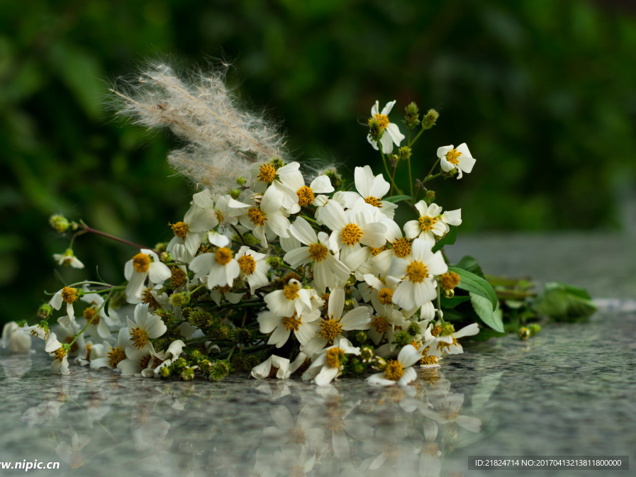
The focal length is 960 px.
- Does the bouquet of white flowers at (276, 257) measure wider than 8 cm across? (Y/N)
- Y.
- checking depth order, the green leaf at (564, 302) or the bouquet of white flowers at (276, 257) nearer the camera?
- The bouquet of white flowers.
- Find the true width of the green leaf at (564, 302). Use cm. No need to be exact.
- 2 cm.
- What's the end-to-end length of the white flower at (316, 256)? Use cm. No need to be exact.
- 3 cm.
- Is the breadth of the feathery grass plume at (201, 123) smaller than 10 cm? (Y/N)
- Y.
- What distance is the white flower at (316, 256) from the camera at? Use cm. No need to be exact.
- 42 cm.
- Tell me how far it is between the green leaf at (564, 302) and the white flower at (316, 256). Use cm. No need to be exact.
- 22 cm.
